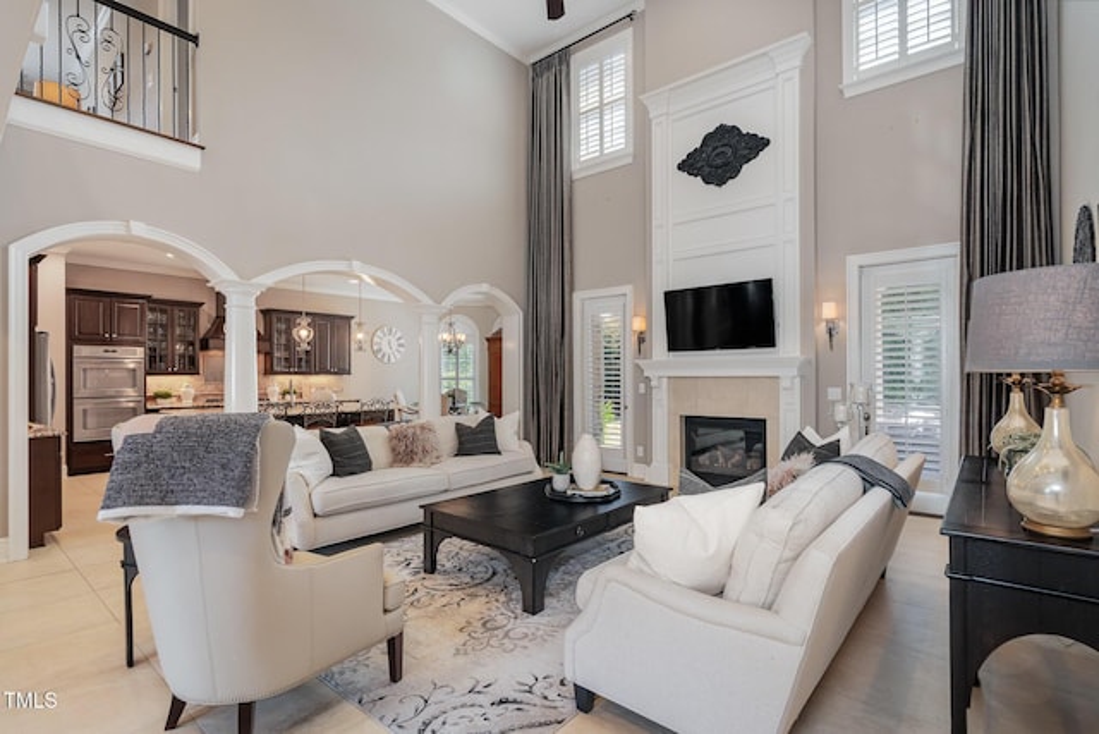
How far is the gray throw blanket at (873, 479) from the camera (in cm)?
241.2
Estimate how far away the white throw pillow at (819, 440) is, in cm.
346.5
